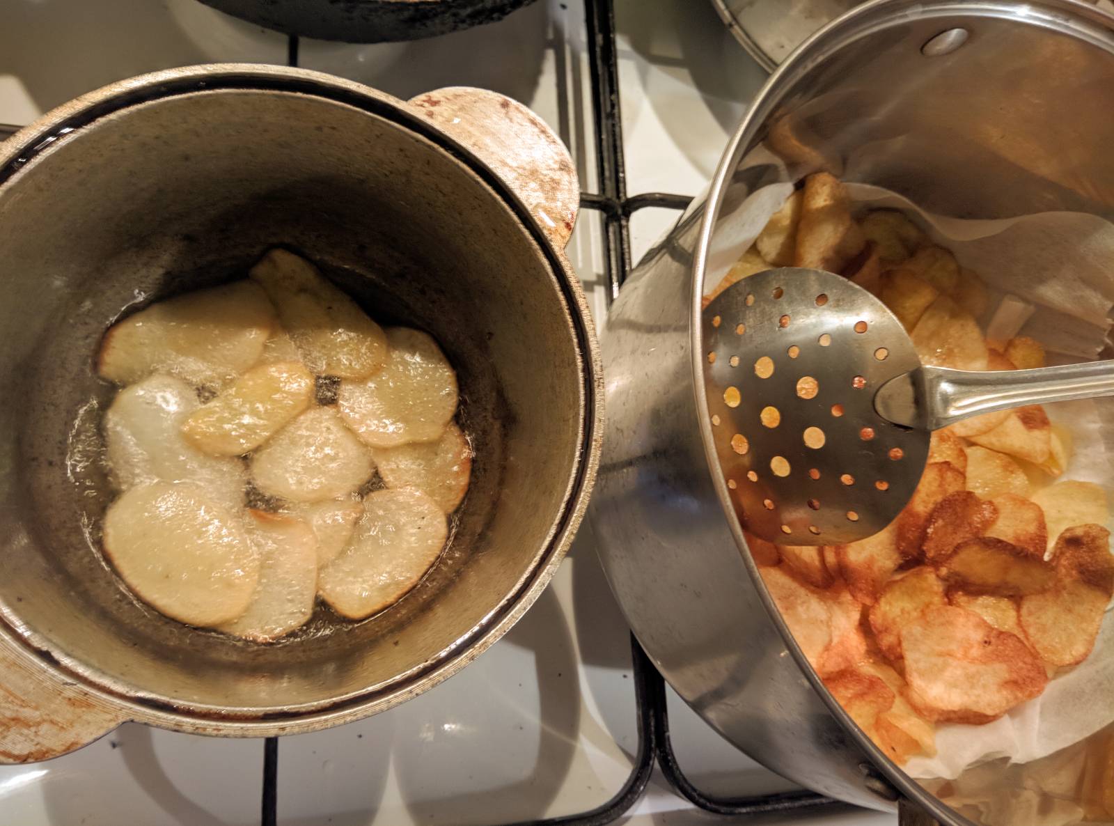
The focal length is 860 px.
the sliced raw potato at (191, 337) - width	3 cm.
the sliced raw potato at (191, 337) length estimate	7 cm.
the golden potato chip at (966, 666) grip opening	4 cm.
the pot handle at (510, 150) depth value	27 cm.
